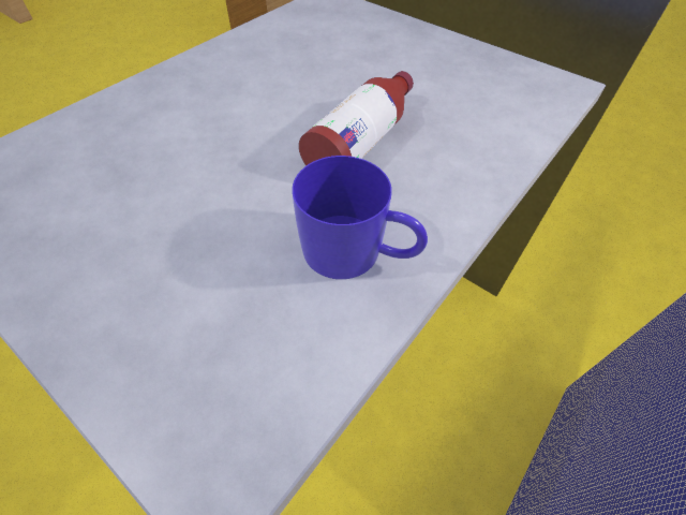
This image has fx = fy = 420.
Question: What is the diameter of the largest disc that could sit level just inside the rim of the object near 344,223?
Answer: 8.7 cm

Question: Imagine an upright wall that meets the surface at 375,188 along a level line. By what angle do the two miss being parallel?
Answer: 1 deg

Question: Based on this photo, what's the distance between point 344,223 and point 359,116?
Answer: 12.9 cm

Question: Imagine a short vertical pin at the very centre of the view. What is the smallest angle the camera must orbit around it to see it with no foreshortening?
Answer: 53 deg

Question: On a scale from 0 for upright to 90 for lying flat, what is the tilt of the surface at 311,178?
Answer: 1 deg

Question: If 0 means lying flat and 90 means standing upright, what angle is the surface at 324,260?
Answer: 86 deg

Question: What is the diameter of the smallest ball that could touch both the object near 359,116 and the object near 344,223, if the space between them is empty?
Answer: 4.4 cm

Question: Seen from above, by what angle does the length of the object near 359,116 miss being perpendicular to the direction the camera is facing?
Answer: 56 deg

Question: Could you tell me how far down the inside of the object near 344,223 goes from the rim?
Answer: 7.9 cm

